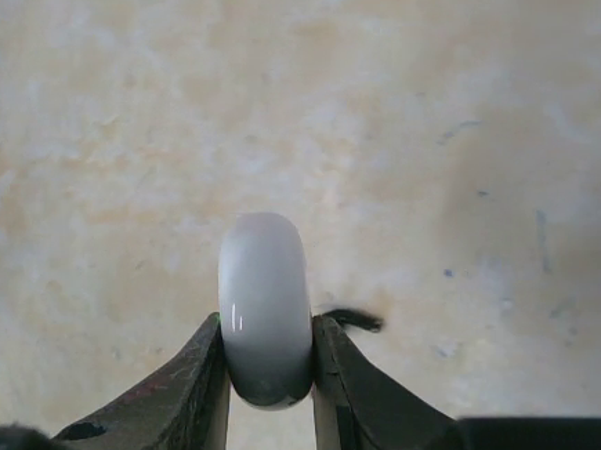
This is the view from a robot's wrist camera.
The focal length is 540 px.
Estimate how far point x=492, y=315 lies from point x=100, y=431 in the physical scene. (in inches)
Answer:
~6.9 inches
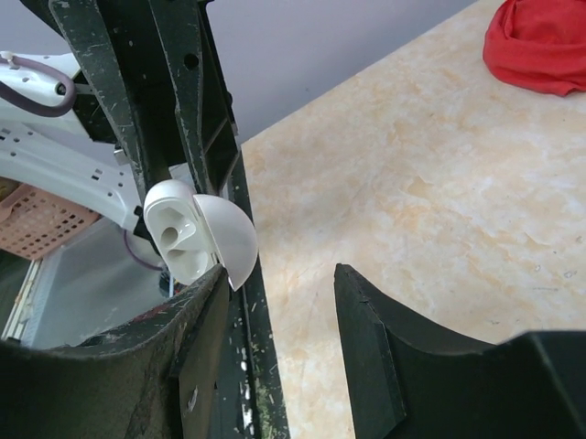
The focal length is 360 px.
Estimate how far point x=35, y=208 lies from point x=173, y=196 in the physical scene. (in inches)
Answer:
~32.1 inches
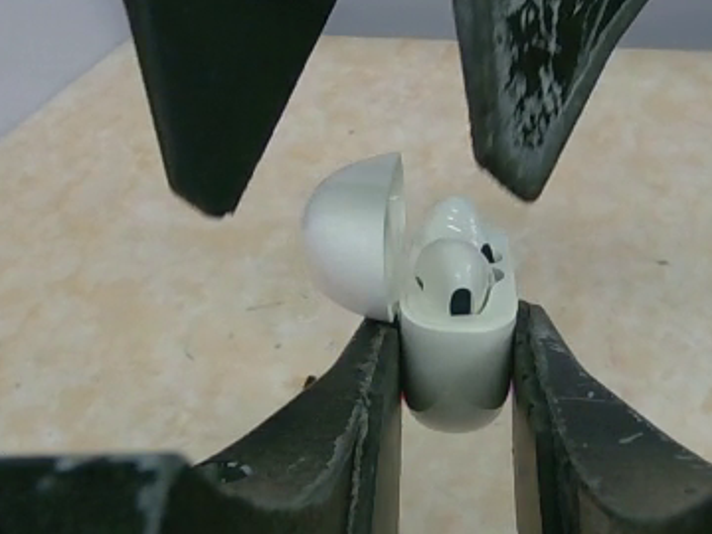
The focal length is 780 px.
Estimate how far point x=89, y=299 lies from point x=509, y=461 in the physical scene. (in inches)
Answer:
~12.6 inches
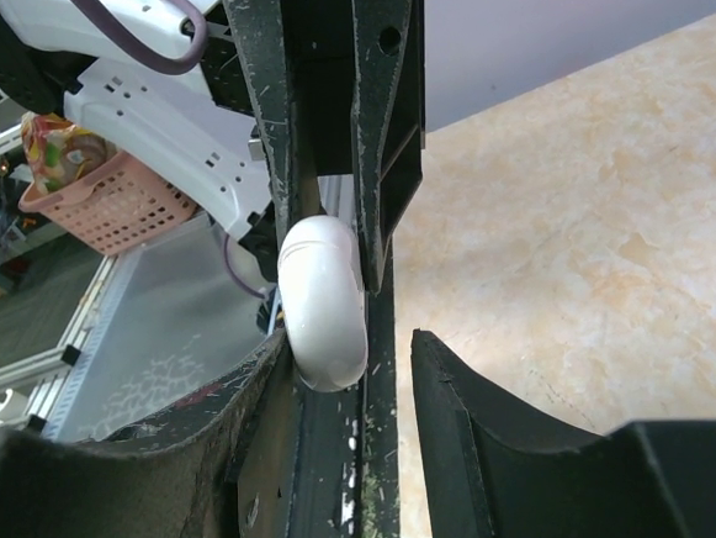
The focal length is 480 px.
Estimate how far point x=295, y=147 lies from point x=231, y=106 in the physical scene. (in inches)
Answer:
~7.3 inches
